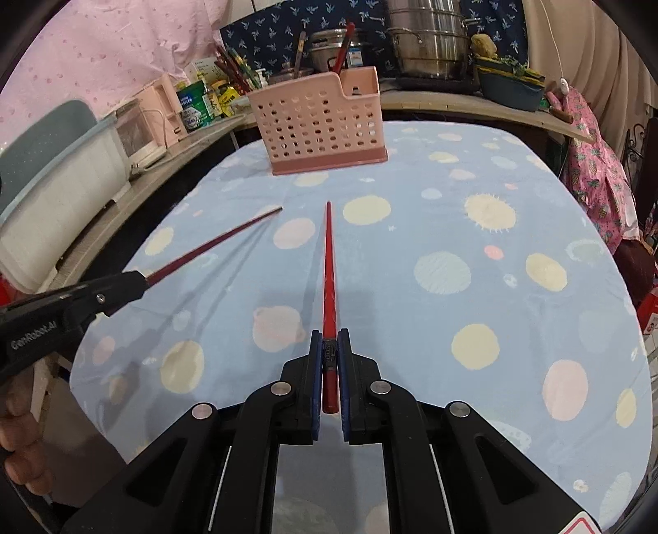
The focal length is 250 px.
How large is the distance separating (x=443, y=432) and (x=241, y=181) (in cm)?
44.2

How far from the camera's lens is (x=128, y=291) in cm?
11.8

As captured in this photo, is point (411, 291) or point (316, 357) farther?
point (411, 291)

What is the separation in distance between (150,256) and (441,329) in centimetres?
38.5

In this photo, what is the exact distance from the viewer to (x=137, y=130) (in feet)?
1.750

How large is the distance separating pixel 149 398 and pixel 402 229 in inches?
11.32

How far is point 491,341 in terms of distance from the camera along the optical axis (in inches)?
5.81

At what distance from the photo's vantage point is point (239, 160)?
0.486 m

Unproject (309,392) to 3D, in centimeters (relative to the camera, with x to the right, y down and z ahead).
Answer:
(-0.7, 3.9, 7.9)

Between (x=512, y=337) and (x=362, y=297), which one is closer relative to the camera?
(x=512, y=337)

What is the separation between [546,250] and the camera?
182mm

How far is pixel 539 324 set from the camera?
5.59 inches

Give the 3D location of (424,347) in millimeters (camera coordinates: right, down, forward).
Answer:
(63, 48, 159)

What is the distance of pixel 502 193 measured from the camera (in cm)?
24.9

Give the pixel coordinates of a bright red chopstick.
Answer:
(328, 263)

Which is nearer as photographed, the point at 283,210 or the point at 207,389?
the point at 207,389

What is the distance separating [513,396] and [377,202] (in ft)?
0.764

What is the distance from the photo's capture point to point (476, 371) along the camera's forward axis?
0.138 meters
